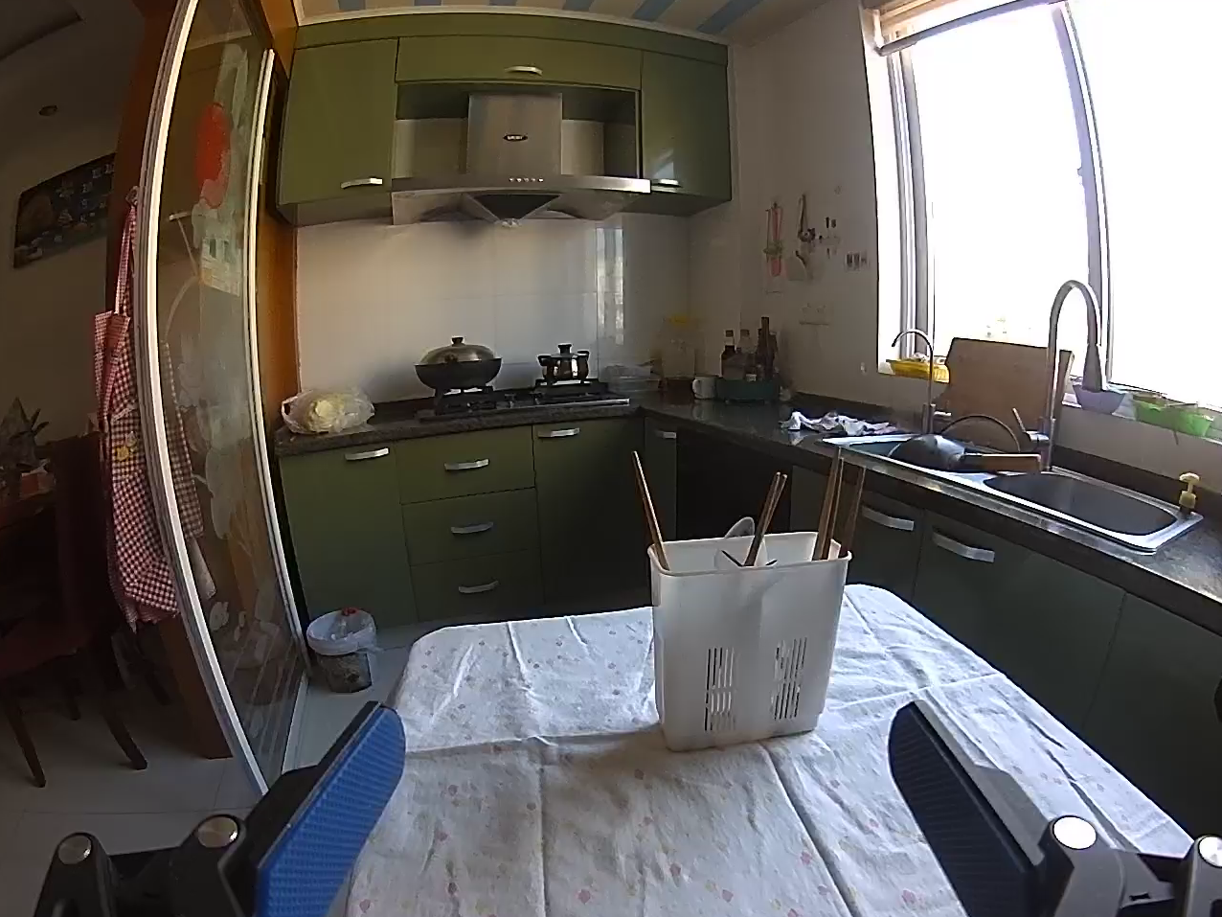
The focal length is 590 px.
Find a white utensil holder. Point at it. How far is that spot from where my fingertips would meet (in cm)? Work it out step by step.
Where the fingertips would meet: at (644, 699), depth ≈ 13.1 cm
White utensil holder: at (743, 637), depth ≈ 41.8 cm
Ahead = object depth − fingertip depth = 41.8 − 13.1 = 28.7 cm
Right of the fingertips ≈ 7.1 cm
Down from the fingertips ≈ 3.1 cm
Total distance = √(ahead² + right² + down²) = √(28.7² + 7.1² + 3.1²) = 29.7 cm
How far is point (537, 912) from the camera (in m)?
0.300
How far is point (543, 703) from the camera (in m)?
0.514
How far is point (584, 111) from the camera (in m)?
1.977
